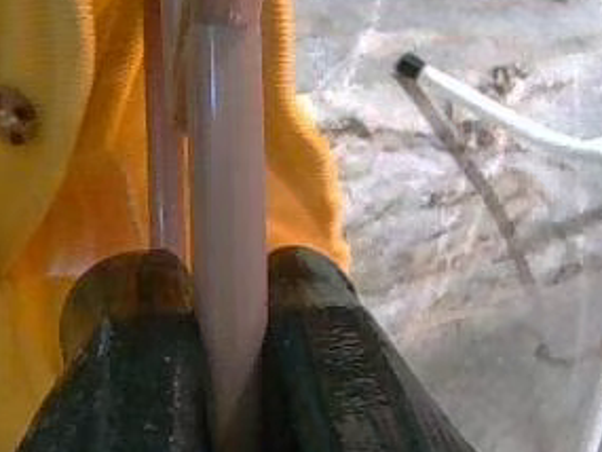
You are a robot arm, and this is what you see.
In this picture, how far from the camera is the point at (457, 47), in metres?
I'd say 1.140 m.
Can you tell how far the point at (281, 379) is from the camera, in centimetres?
Estimated at 7.0 cm.
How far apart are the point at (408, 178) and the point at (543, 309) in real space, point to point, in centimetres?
That's roughly 24.1 cm.
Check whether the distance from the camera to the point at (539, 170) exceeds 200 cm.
No
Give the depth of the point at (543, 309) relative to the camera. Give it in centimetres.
About 110.4 cm.
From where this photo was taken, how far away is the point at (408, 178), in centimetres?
105.2 cm from the camera.
